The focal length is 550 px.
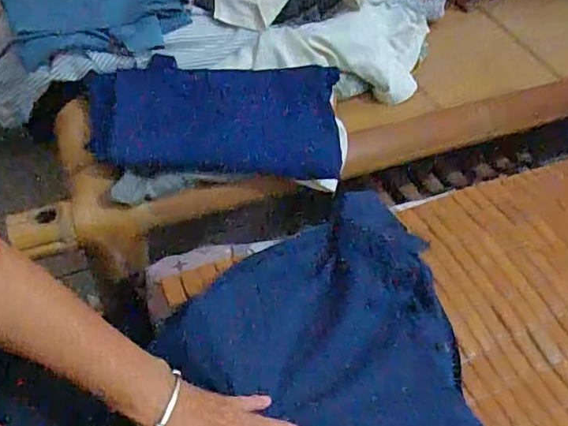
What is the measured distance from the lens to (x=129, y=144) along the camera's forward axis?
0.84m

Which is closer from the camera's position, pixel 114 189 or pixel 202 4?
pixel 114 189

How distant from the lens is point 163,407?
0.42m

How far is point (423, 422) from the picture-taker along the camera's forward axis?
1.746ft

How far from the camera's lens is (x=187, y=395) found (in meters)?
0.44

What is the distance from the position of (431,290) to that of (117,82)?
0.50m

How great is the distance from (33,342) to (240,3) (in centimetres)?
60.8

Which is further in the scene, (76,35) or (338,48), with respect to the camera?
(338,48)

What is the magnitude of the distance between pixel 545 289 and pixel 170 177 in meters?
0.46

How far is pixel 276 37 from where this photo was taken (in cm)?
80.1

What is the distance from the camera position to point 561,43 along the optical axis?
1310 millimetres

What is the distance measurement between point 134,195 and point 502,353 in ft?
1.49

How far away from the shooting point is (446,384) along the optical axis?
21.87 inches

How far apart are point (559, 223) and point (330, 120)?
339 mm

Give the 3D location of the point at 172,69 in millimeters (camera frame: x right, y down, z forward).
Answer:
(-159, -203, 756)

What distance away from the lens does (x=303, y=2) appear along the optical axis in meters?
0.85

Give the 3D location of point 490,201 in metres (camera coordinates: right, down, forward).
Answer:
(0.265, -0.016, 0.742)

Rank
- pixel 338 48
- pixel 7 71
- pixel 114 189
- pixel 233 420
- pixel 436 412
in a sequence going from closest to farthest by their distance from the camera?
pixel 233 420 < pixel 436 412 < pixel 114 189 < pixel 7 71 < pixel 338 48

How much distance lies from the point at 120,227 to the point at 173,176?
0.303ft

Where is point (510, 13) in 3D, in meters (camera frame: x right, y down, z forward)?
(0.489, -0.438, 1.237)

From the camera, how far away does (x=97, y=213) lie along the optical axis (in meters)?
0.66

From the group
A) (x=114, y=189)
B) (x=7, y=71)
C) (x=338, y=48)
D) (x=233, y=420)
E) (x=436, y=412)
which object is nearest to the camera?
(x=233, y=420)

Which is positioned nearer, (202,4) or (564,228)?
(564,228)
